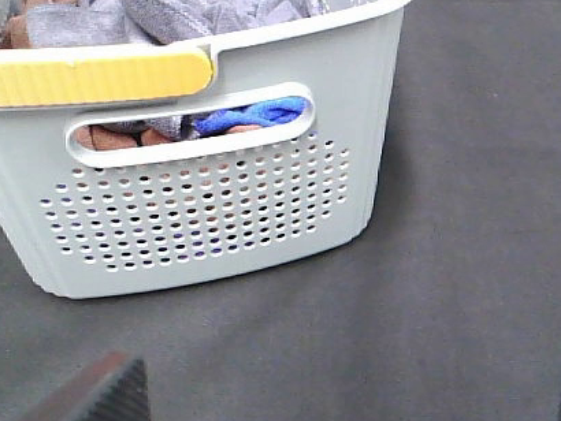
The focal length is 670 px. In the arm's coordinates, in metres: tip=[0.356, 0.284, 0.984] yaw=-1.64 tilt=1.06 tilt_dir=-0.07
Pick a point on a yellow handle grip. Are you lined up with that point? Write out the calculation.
Yellow handle grip: pixel (111, 73)
Spot straight below the gripper: below the picture
Error right in the picture ≈ -0.103 m
Error up in the picture ≈ 0.183 m
Picture right, in the arm's axes = (cos(yaw), sin(yaw)) = (cos(-1.64), sin(-1.64)) = (-0.069, -0.998)
Picture up, in the arm's axes = (-sin(yaw), cos(yaw)) = (0.998, -0.069)
Move = error right × picture right + error up × picture up = -0.103 × (-0.069, -0.998) + 0.183 × (0.998, -0.069) = (0.190, 0.090) m
Target = tip + move = (0.356, 0.284) + (0.190, 0.090) = (0.546, 0.374) m
Length of the move = √(0.190² + 0.090²) = 0.210 m
Lined up (within 0.02 m)? 0.210 ≥ 0.02, so no
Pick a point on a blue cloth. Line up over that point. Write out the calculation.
Blue cloth: pixel (275, 112)
Spot straight below the gripper: below the picture
Error right in the picture ≈ -0.048 m
Error up in the picture ≈ 0.300 m
Picture right, in the arm's axes = (cos(yaw), sin(yaw)) = (cos(-1.64), sin(-1.64)) = (-0.069, -0.998)
Picture up, in the arm's axes = (-sin(yaw), cos(yaw)) = (0.998, -0.069)
Move = error right × picture right + error up × picture up = -0.048 × (-0.069, -0.998) + 0.300 × (0.998, -0.069) = (0.303, 0.027) m
Target = tip + move = (0.356, 0.284) + (0.303, 0.027) = (0.659, 0.311) m
Length of the move = √(0.303² + 0.027²) = 0.304 m
Lined up before the move (within 0.02 m)? 0.304 ≥ 0.02, so no
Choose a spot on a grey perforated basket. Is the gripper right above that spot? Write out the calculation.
Grey perforated basket: pixel (144, 219)
Spot straight below the gripper: below the picture
Error right in the picture ≈ -0.112 m
Error up in the picture ≈ 0.191 m
Picture right, in the arm's axes = (cos(yaw), sin(yaw)) = (cos(-1.64), sin(-1.64)) = (-0.069, -0.998)
Picture up, in the arm's axes = (-sin(yaw), cos(yaw)) = (0.998, -0.069)
Move = error right × picture right + error up × picture up = -0.112 × (-0.069, -0.998) + 0.191 × (0.998, -0.069) = (0.198, 0.099) m
Target = tip + move = (0.356, 0.284) + (0.198, 0.099) = (0.554, 0.383) m
Length of the move = √(0.198² + 0.099²) = 0.221 m
Lined up (within 0.02 m)? 0.221 ≥ 0.02, so no
